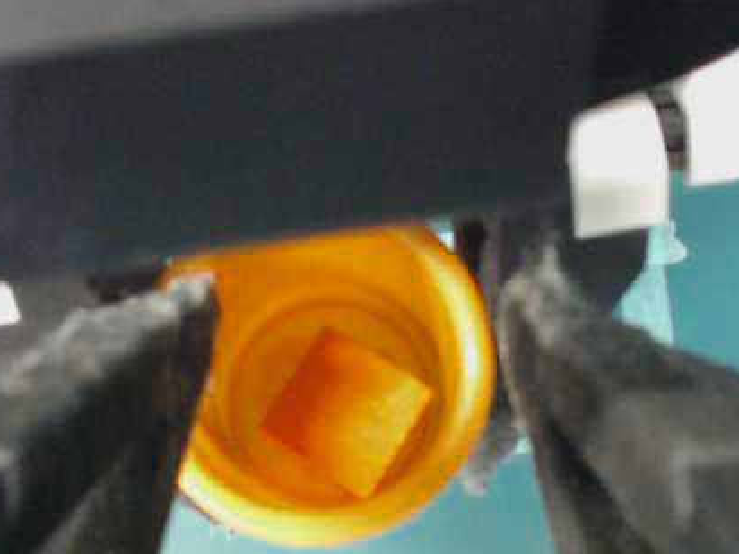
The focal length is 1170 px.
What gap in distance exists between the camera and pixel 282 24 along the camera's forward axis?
73 millimetres

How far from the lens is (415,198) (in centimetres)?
9.1

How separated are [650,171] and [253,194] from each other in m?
0.097

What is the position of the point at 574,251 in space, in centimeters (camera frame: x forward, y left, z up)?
(18.5, -3.3, 0.4)

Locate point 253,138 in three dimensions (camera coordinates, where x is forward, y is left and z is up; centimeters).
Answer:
(8.2, 0.8, 1.0)

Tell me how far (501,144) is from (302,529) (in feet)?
0.370

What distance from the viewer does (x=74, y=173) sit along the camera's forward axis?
8.3 centimetres

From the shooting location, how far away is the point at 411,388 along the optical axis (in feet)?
0.665

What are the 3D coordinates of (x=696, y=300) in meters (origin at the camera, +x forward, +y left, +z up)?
(0.275, -0.077, -0.006)

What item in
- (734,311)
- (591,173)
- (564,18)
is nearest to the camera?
(564,18)

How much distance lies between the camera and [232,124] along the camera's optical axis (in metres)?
0.081

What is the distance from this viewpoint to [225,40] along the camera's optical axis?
0.241ft

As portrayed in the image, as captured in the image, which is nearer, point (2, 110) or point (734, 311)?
point (2, 110)

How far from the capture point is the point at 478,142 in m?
0.086

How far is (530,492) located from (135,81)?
8.91 inches

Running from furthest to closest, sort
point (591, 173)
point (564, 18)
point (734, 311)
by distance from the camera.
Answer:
point (734, 311) > point (591, 173) > point (564, 18)

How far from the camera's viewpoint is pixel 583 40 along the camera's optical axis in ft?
0.253

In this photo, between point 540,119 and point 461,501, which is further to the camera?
point 461,501

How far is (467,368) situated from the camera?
0.187 meters

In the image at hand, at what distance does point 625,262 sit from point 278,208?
109 millimetres

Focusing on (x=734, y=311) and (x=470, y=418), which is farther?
(x=734, y=311)
